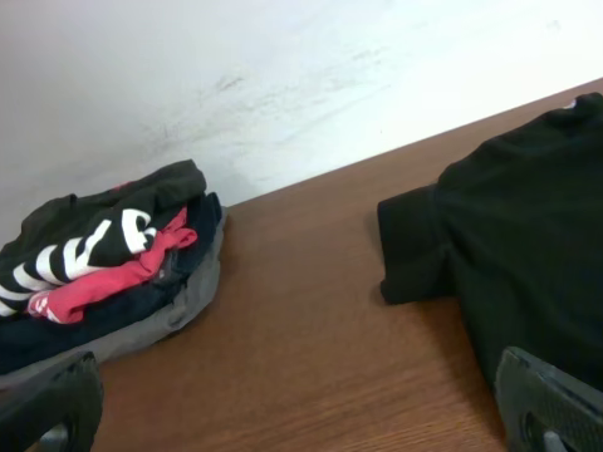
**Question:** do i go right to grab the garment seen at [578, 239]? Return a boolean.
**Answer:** true

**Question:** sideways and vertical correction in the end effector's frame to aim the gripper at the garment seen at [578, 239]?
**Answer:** 225 mm to the right, then 82 mm down

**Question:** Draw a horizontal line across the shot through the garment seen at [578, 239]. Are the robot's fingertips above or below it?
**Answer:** below

